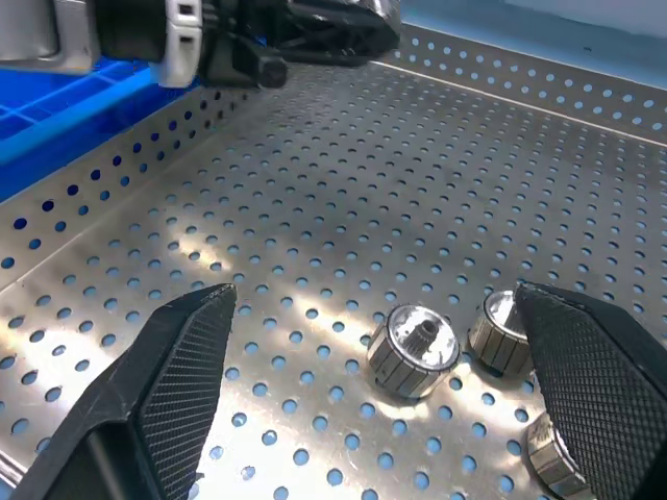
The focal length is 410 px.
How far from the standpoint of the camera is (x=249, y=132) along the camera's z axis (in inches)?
13.56

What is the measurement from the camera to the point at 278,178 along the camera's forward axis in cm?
30.8

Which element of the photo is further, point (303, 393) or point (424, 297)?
point (424, 297)

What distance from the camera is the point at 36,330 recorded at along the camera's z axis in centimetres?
21.2

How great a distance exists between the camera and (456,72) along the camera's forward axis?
0.430m

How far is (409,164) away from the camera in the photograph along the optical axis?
1.098ft

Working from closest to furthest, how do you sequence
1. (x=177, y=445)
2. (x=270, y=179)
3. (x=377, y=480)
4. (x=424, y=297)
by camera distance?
(x=177, y=445), (x=377, y=480), (x=424, y=297), (x=270, y=179)

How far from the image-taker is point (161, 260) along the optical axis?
0.812ft

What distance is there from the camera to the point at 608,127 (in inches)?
15.49

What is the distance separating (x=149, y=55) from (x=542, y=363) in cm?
19.6

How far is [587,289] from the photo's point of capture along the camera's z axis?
25.8 centimetres

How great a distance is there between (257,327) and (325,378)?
4.6cm

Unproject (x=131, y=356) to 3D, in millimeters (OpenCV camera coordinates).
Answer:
(-32, 18, 66)

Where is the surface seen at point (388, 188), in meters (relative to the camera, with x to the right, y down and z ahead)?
(0.046, -0.045, 0.311)

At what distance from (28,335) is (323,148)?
0.774ft

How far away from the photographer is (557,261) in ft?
0.893

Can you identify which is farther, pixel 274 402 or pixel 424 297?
pixel 424 297

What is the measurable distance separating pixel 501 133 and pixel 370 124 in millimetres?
122

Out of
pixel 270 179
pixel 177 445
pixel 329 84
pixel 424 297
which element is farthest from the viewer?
pixel 329 84

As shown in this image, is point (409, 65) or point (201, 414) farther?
point (409, 65)

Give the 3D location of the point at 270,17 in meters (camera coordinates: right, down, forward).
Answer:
(-0.026, -0.107, 0.191)

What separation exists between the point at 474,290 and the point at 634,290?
0.106 m

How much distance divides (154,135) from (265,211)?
0.092m
